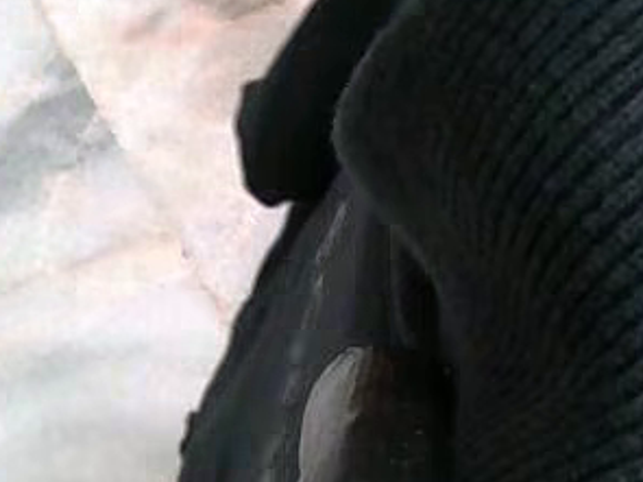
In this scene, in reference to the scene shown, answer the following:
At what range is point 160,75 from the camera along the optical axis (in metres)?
0.998

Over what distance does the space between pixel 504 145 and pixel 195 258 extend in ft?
2.823

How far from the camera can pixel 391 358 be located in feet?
0.248

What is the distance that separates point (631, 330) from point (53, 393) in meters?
0.790

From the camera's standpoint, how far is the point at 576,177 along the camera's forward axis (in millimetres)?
54

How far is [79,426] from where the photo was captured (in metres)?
0.785

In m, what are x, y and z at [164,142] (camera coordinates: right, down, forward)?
(-0.160, -0.100, 0.960)

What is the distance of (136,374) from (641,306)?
0.803m

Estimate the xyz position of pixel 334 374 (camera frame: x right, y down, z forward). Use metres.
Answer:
(0.001, 0.012, 0.079)

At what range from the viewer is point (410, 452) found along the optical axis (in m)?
0.064

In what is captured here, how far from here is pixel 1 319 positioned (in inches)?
31.88

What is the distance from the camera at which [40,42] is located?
966 millimetres

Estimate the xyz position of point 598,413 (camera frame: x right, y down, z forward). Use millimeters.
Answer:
(17, 11, 53)

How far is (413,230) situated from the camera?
0.067 meters

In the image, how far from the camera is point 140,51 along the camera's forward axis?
39.54 inches
